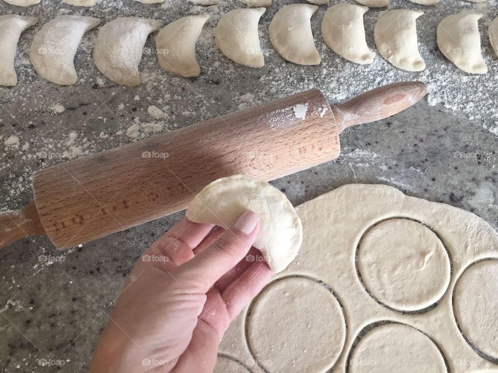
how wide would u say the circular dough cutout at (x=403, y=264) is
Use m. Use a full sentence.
Side to side, the width of the circular dough cutout at (x=403, y=264) is about 0.08 metres.
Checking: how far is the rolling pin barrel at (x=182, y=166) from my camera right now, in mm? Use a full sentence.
The distance from the camera to the rolling pin barrel at (x=182, y=166) is 396 millimetres.
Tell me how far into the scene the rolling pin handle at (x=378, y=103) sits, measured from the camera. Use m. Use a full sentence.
From where the picture was taken, the rolling pin handle at (x=378, y=103) is about 0.42 metres away.
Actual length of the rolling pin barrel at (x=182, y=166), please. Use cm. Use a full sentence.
Along its longest axis, the rolling pin barrel at (x=182, y=166) measures 23 centimetres.
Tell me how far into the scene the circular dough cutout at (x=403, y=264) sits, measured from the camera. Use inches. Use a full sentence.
From the viewpoint of this photo, the circular dough cutout at (x=403, y=264) is 18 inches away.
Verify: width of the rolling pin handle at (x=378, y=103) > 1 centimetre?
Yes.
